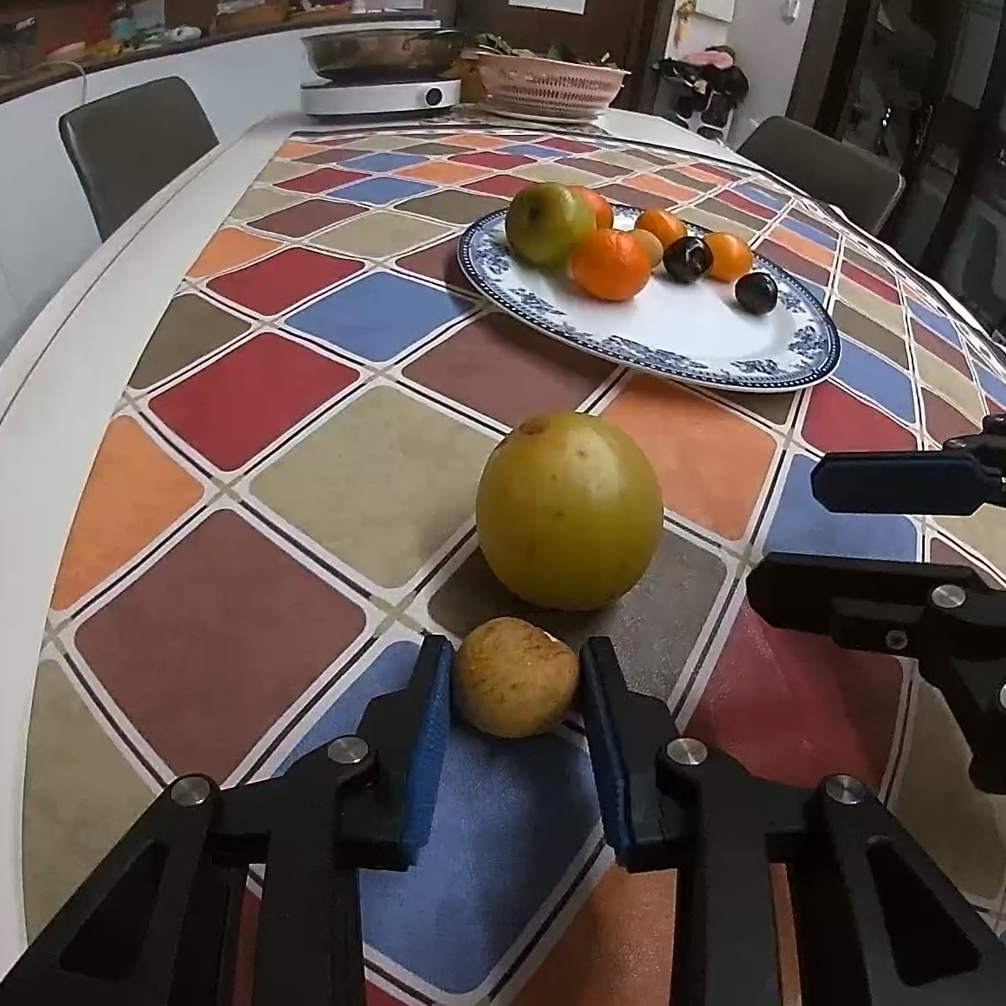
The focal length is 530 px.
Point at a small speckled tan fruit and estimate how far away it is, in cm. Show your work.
Location: (514, 677)
Endpoints: (456, 652), (566, 707)
Size in pixels = √((566 - 456)² + (707 - 652)²) = 123 px
Physical size ≈ 2.6 cm
Distance = focal length × physical size / size in pixels = 530 × 2.6 / 123 = 11.2 cm
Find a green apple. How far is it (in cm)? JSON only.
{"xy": [548, 216], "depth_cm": 23.9}
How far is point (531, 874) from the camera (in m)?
0.10
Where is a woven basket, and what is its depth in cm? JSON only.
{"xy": [533, 87], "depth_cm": 57.0}
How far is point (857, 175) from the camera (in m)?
0.59
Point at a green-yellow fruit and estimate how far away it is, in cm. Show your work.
Location: (567, 509)
Endpoints: (569, 412), (569, 609)
Size in pixels = 609 - 412 = 197 px
Physical size ≈ 4.6 cm
Distance = focal length × physical size / size in pixels = 530 × 4.6 / 197 = 12.4 cm
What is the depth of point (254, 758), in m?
0.11
